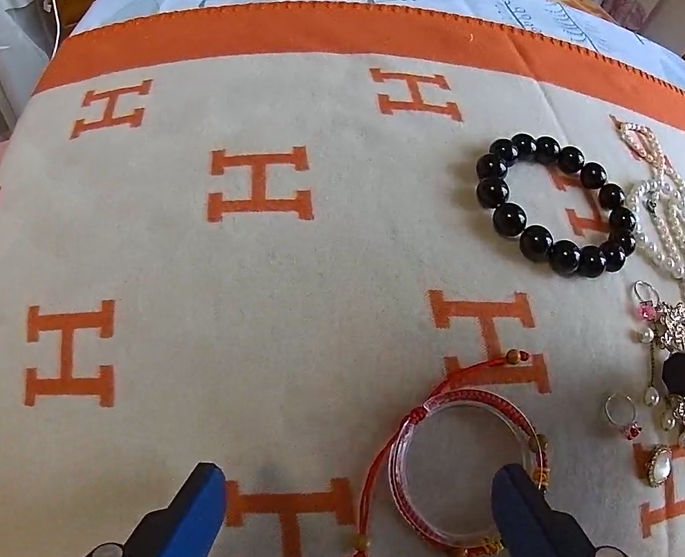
<question>Which is farther out, the surface at (x=528, y=76) or the surface at (x=643, y=373)? Tell me briefly.</question>
<answer>It would be the surface at (x=528, y=76).</answer>
<question>need distance the surface at (x=215, y=388) to the surface at (x=681, y=328)
Tell me briefly.</question>
<answer>Around 0.230 m.</answer>
<question>The surface at (x=215, y=388) closer than the surface at (x=681, y=328)? (yes/no)</question>
<answer>Yes</answer>
<question>What depth does the camera see the surface at (x=405, y=163) at? Tell me briefly.</question>
<answer>Approximately 0.199 m.</answer>
<question>Give me the range from the camera to the surface at (x=445, y=276). Tell me briefly.</question>
<answer>It's 0.173 m away.</answer>
